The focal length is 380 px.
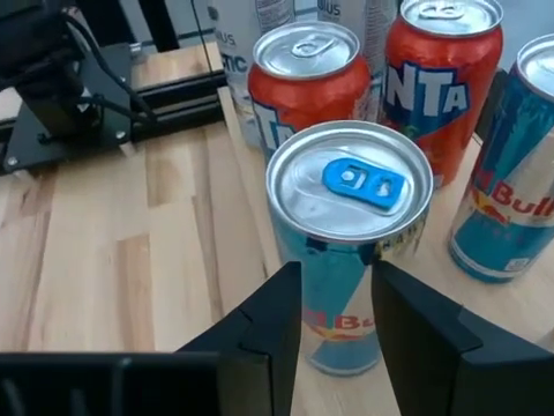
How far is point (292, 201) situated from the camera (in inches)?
4.42

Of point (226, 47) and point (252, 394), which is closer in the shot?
point (252, 394)

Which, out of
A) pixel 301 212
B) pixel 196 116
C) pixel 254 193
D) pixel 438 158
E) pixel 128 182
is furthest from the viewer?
pixel 196 116

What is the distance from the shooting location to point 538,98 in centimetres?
13.2

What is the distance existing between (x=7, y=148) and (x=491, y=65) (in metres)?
0.46

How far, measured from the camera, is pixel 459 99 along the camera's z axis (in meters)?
0.20

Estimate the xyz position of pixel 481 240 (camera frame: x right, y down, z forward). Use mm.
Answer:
(114, 18, 199)

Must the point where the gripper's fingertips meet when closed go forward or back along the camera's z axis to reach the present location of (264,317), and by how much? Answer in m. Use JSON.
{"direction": "back", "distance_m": 0.037}

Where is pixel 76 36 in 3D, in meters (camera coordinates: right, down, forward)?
(-0.186, -0.160, 0.363)

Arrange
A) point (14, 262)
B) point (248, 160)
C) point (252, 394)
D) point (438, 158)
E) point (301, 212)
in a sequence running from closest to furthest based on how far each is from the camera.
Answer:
1. point (252, 394)
2. point (301, 212)
3. point (438, 158)
4. point (248, 160)
5. point (14, 262)

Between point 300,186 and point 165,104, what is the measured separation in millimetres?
385

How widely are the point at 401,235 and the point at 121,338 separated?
0.826ft

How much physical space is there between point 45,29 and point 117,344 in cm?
26.6

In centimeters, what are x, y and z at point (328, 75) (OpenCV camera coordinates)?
(2.4, -6.1, 17.3)

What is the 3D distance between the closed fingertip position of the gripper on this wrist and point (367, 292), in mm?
17

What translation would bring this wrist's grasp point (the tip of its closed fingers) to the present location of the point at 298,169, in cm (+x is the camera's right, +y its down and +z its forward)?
(-1.2, -3.1, 1.2)

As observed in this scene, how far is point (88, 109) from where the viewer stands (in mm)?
406

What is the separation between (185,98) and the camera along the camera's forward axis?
45.3 cm

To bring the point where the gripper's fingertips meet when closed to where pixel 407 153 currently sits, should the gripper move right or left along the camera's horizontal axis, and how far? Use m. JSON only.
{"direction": "right", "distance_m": 0.024}

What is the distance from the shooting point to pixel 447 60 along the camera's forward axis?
7.39 inches

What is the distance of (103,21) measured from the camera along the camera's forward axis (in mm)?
765

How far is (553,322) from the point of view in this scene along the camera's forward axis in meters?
0.20

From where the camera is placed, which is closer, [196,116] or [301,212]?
[301,212]

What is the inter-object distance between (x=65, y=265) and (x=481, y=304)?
12.89 inches

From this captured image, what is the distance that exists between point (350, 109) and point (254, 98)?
0.159 feet

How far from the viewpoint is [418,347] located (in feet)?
0.23

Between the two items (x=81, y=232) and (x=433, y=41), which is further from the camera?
(x=81, y=232)
